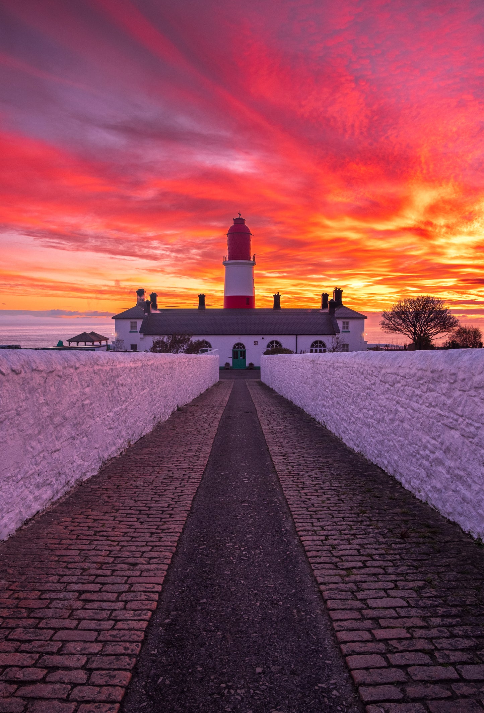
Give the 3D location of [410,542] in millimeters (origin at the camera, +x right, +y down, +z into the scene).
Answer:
(1565, 1727, 4035)

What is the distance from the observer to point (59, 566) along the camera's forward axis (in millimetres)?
3590

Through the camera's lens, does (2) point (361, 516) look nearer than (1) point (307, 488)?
Yes

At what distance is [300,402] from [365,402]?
6746mm

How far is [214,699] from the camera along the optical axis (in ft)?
7.58

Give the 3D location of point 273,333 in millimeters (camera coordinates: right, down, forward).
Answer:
(3432, -2546, 47844)

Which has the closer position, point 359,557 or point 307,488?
point 359,557

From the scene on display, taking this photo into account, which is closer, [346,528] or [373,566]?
[373,566]

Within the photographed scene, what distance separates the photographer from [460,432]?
4266 millimetres

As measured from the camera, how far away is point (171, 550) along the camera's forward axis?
12.9ft

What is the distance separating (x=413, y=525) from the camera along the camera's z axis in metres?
4.41

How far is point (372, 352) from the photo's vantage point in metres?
7.00

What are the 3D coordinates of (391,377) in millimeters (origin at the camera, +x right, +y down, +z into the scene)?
(2077, 293, 6023)

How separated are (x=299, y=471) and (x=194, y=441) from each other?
2.82 metres

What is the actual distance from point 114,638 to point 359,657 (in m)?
1.51

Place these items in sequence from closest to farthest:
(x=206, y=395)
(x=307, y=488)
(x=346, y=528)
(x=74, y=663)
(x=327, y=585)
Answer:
(x=74, y=663) < (x=327, y=585) < (x=346, y=528) < (x=307, y=488) < (x=206, y=395)

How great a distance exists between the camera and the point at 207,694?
7.68 ft

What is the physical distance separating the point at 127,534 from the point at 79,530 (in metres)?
0.48

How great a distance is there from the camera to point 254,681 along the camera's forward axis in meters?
2.43

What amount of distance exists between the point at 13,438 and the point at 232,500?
258 cm

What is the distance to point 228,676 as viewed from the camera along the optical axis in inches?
96.8

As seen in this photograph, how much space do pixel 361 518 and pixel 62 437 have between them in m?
3.53

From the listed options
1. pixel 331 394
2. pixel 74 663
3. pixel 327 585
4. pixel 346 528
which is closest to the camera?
pixel 74 663
